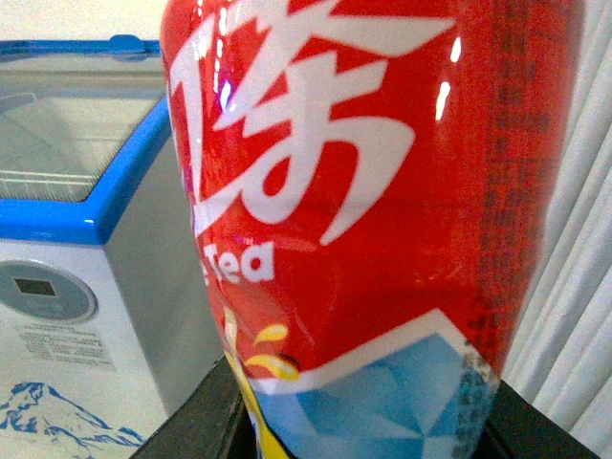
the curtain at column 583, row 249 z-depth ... 38 cm.
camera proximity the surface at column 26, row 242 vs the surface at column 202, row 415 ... The surface at column 202, row 415.
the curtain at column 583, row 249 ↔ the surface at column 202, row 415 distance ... 43 cm.
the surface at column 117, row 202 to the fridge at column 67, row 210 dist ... 4 cm.
